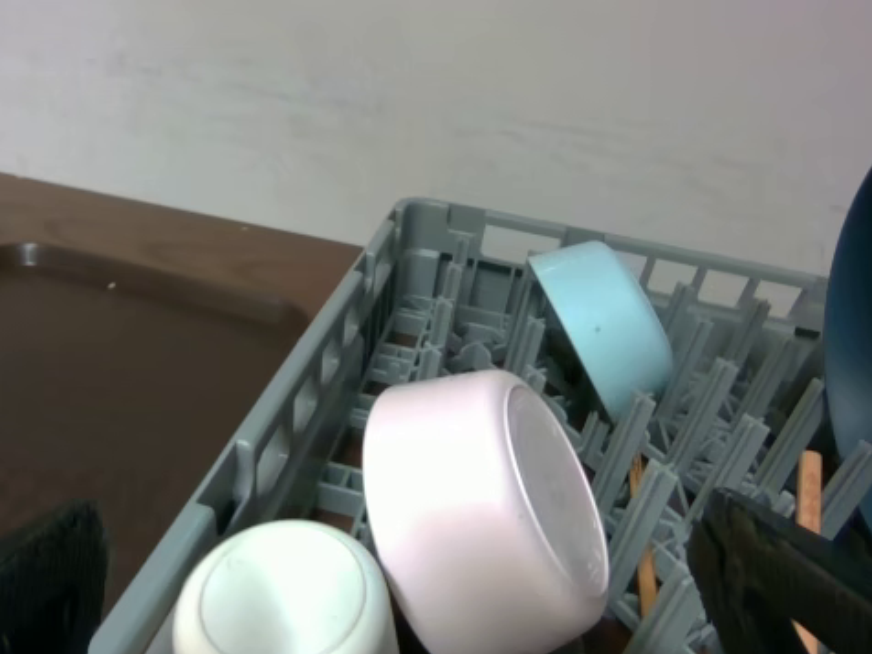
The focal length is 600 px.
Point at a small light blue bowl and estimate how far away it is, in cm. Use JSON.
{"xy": [601, 305], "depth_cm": 33.2}
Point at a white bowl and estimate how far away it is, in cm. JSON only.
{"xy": [488, 530], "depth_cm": 19.0}
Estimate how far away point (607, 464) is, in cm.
31.1
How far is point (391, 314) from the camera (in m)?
0.476
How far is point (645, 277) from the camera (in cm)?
47.7
